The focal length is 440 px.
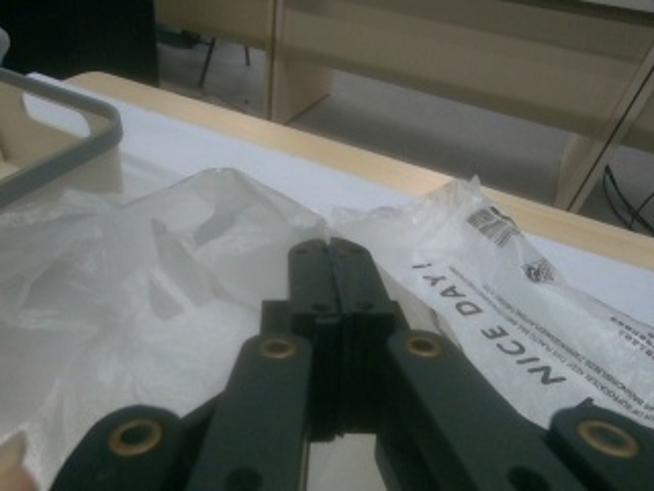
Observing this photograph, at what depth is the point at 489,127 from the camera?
7.634 ft

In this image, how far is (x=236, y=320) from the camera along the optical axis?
28.7 cm

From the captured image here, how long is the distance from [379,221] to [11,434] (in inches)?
10.89

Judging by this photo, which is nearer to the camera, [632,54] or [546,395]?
[546,395]

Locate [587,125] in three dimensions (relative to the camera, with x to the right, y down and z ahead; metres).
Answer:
(0.824, -0.381, 1.491)

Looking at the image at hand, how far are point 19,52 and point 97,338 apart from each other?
1.35 meters

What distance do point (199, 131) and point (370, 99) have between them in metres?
2.06

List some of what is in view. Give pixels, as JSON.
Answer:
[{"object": "plastic bag", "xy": [160, 277]}]

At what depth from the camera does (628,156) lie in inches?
81.17

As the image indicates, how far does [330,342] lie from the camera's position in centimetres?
8.1

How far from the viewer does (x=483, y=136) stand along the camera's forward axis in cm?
223.6

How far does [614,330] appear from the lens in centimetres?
28.0

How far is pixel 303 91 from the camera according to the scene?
209.8 cm

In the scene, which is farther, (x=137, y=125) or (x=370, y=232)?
(x=137, y=125)

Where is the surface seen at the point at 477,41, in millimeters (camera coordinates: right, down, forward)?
(472, -646, 1456)

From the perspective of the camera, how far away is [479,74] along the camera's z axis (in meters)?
1.51

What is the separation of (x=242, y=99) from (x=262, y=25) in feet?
1.84

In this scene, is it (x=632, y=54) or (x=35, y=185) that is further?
(x=632, y=54)
